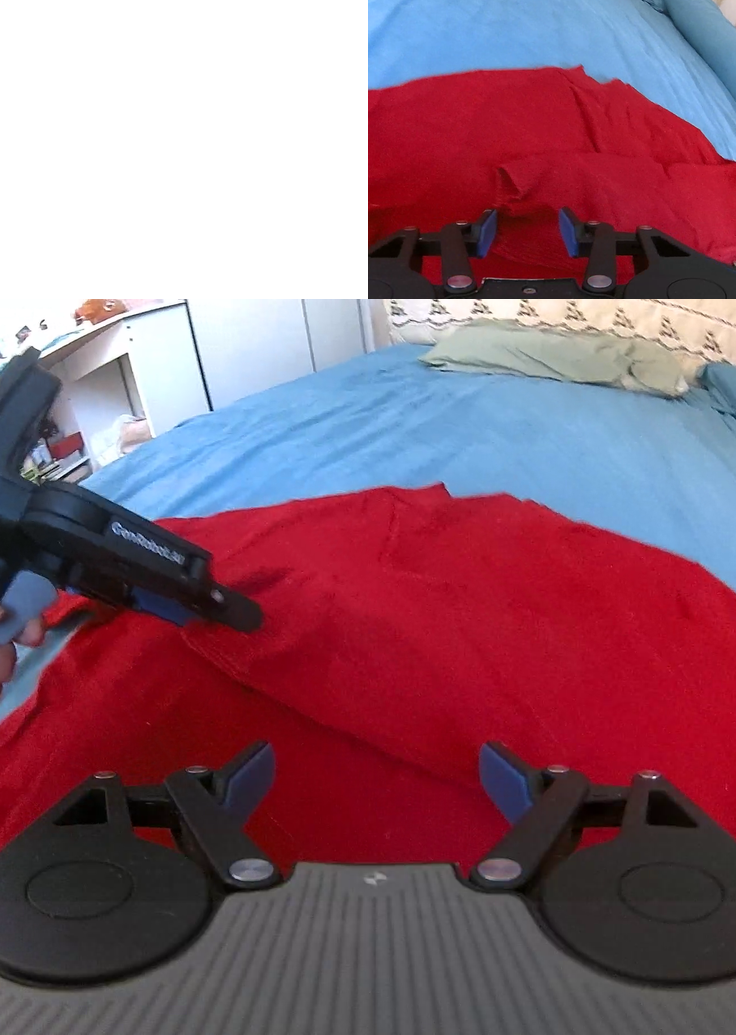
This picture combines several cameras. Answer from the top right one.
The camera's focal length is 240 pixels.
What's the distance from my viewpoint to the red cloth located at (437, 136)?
17.5 cm
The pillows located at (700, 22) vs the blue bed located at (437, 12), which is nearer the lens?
the blue bed
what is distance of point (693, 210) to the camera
22.6 cm
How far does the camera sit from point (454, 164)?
16.8 cm
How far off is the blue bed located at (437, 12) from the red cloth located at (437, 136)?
22.9 cm
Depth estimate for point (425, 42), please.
23.2 cm
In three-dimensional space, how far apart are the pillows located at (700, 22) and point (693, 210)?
78.6 cm
